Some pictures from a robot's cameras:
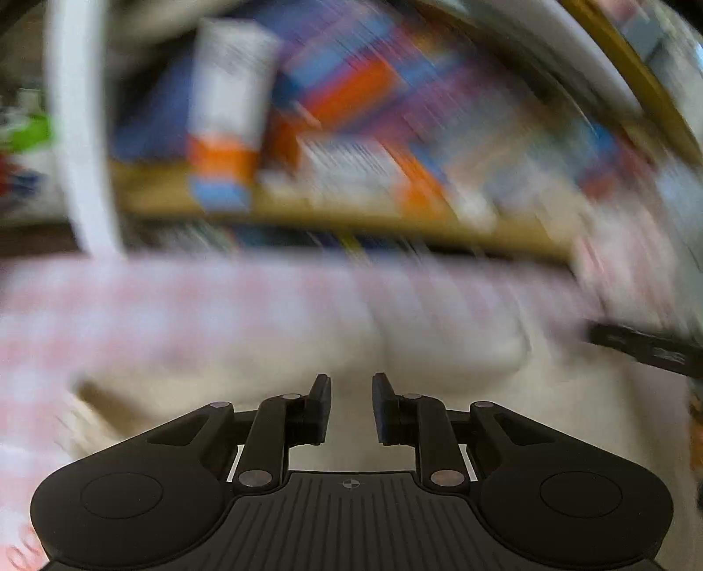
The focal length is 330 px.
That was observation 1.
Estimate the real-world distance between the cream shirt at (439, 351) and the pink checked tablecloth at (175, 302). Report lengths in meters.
about 0.217 meters
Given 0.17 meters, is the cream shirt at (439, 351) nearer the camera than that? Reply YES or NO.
NO
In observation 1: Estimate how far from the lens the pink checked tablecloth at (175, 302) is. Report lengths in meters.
about 0.224 meters
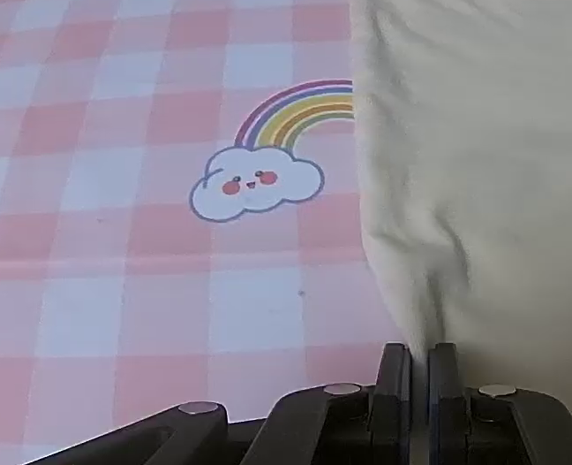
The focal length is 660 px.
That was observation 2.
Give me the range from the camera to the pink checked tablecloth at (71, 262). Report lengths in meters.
about 0.195 meters
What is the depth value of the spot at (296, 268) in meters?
about 0.189 meters
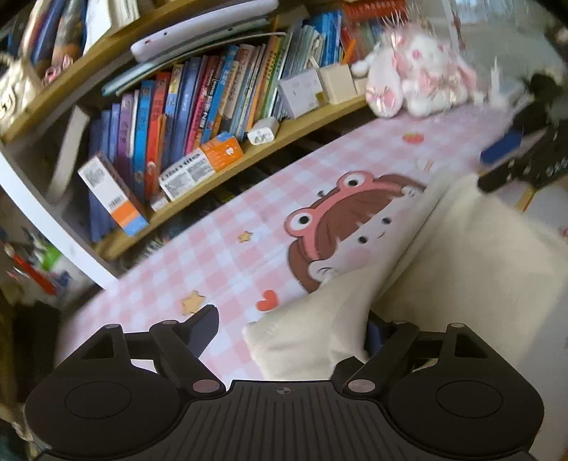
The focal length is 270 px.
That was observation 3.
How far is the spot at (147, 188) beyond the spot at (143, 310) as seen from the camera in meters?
about 0.096 meters
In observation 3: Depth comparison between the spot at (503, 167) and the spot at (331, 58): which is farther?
the spot at (331, 58)
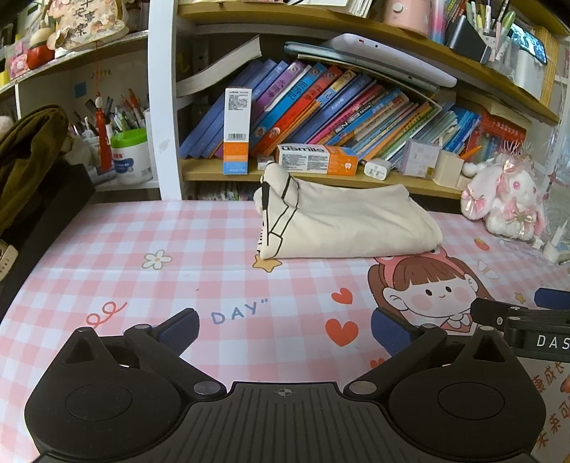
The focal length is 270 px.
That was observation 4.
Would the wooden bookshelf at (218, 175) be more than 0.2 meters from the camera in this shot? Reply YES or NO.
YES
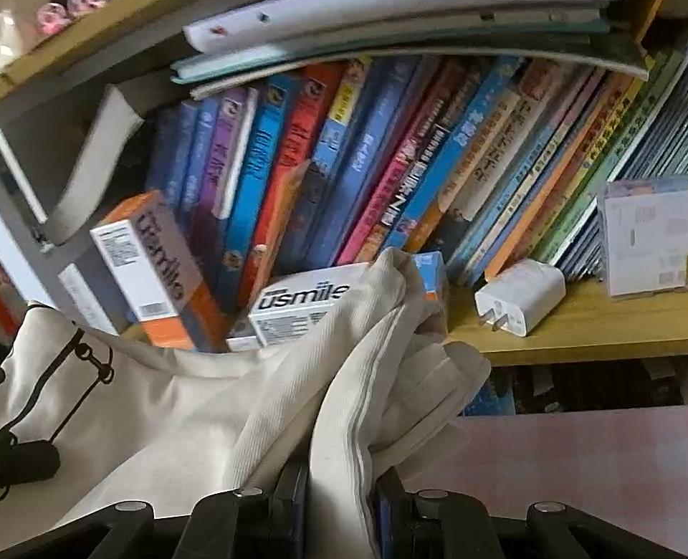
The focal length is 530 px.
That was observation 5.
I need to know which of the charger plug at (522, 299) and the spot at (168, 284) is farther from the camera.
the spot at (168, 284)
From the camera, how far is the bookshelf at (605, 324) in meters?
about 0.329 meters
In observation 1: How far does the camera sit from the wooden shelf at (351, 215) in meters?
about 0.298 meters
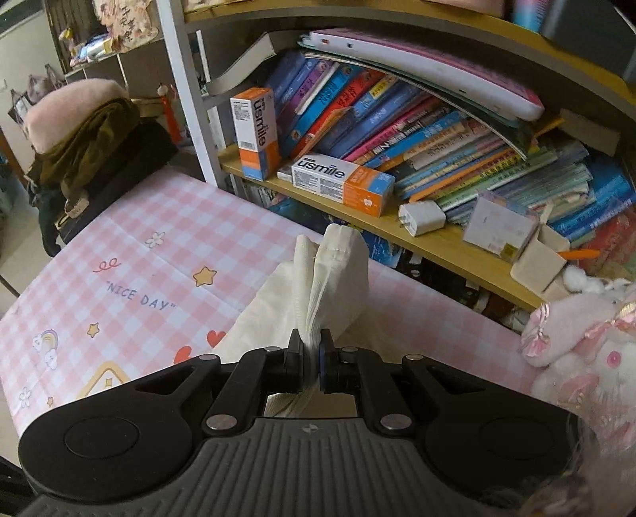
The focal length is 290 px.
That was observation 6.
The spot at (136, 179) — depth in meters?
about 0.570 meters
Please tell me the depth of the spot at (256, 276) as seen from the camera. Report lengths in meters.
about 0.394 meters
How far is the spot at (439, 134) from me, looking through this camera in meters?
about 0.310 meters
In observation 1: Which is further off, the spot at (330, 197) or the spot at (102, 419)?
the spot at (330, 197)
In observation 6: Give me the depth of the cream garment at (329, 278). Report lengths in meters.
about 0.143 meters
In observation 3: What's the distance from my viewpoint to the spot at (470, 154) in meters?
about 0.297 meters
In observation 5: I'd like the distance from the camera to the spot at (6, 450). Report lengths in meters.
about 0.196 meters
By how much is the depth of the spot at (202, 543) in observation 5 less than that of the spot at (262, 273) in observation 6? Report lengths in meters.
0.324 meters
